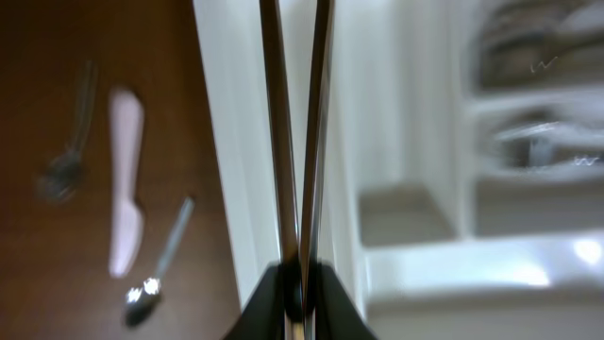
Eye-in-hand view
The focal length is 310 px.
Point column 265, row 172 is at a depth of 27.3 centimetres.
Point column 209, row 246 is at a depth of 29.4 centimetres.
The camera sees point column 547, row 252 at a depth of 27.2 centimetres.
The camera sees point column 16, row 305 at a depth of 32.0 centimetres.
